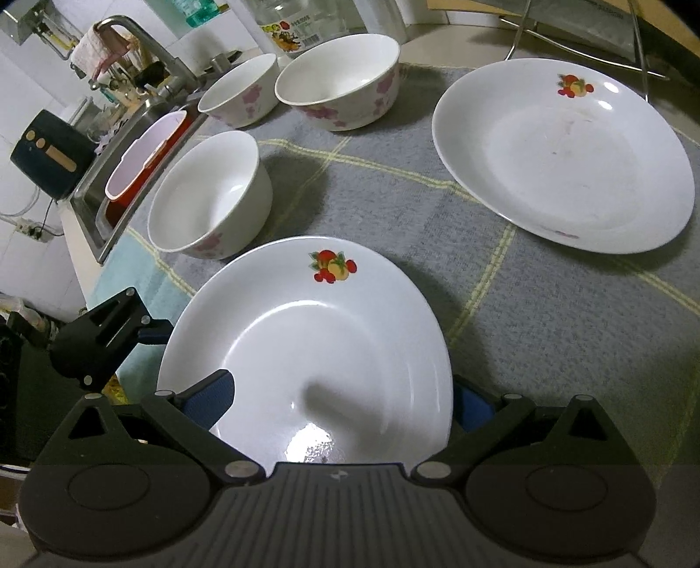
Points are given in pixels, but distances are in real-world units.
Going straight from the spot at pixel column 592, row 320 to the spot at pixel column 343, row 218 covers 16.9 centimeters.
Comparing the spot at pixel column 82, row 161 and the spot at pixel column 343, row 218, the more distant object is the spot at pixel column 82, row 161.
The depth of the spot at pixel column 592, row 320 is 13.0 centimeters.
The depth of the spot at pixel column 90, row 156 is 75.6 centimeters.
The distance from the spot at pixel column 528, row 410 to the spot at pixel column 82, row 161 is 118.8 centimeters.
